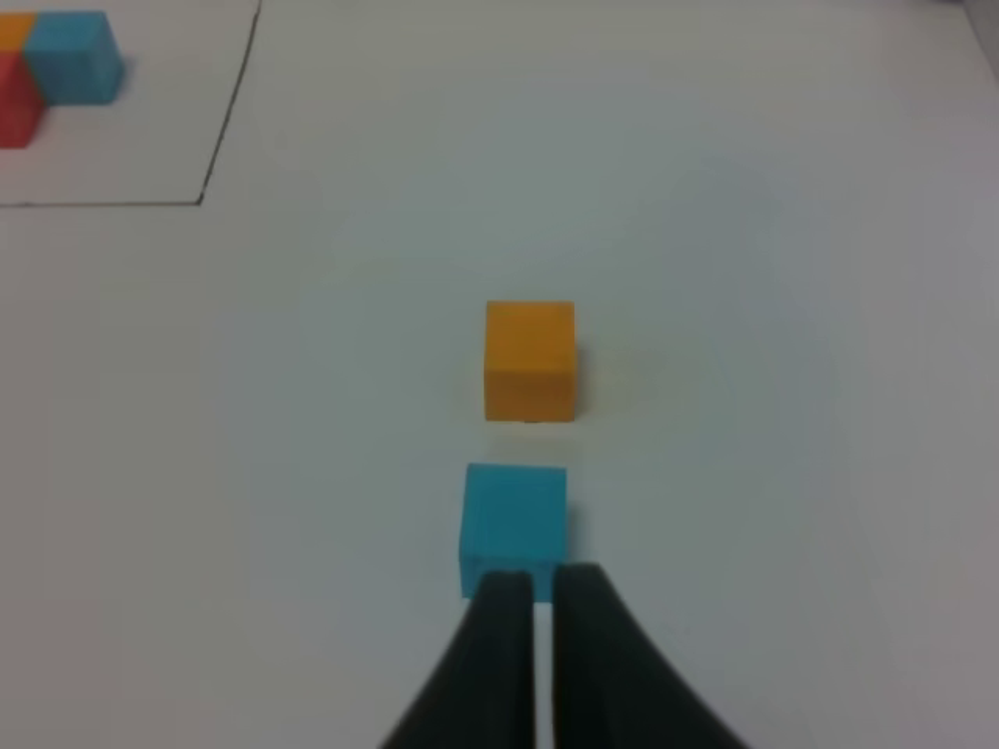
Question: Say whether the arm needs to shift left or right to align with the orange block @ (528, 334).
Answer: Right, judging by the image.

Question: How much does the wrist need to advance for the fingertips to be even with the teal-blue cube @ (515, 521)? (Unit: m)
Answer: Estimated 0.220 m.

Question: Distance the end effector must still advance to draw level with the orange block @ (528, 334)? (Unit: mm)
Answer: About 300 mm along the axis.

